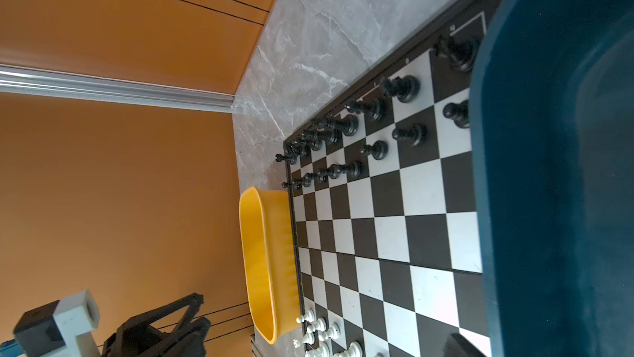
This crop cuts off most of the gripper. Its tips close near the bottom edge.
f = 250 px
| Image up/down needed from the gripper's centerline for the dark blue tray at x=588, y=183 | Up. |
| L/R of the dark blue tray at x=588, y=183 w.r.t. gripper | Right. |
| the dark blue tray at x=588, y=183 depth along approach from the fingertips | 48 mm. |
